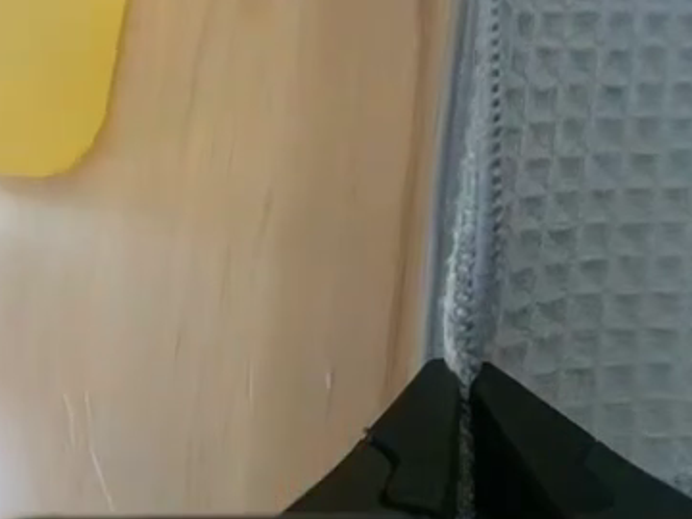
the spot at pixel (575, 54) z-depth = 0.13 m
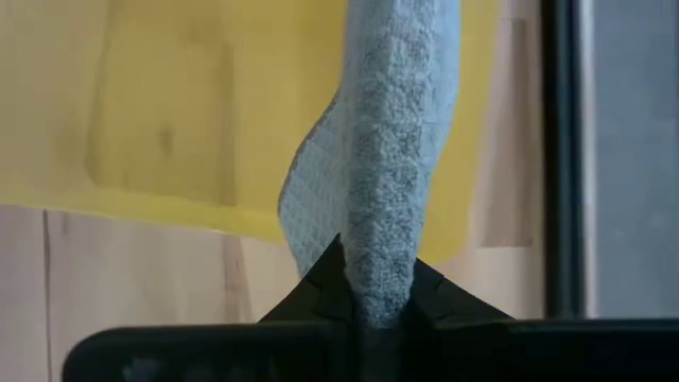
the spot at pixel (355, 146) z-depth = 0.07 m
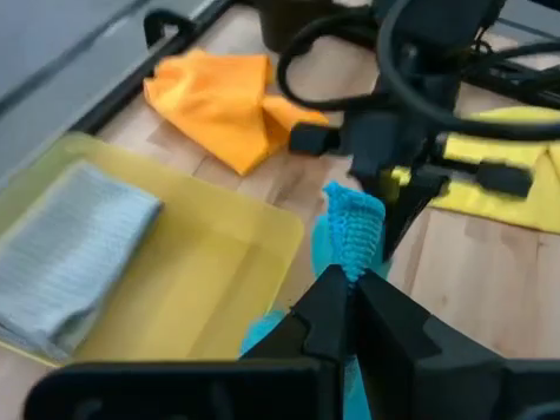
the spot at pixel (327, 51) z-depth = 0.61 m
